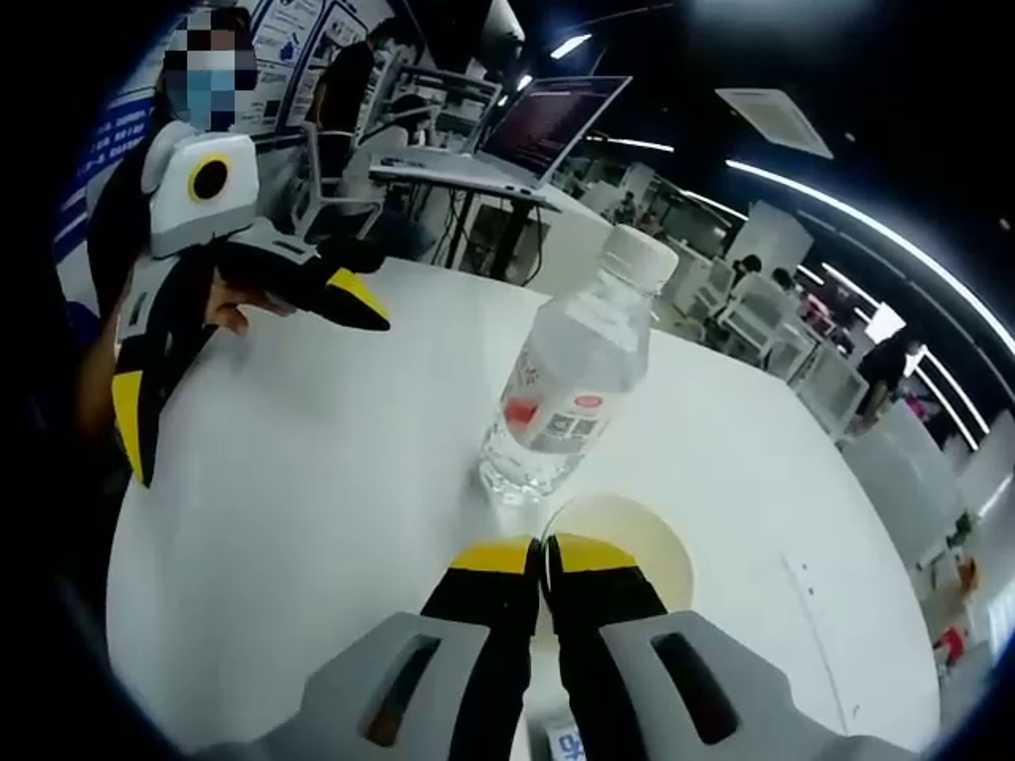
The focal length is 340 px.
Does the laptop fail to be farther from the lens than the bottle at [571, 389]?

No.

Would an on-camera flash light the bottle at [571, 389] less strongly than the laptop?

No.

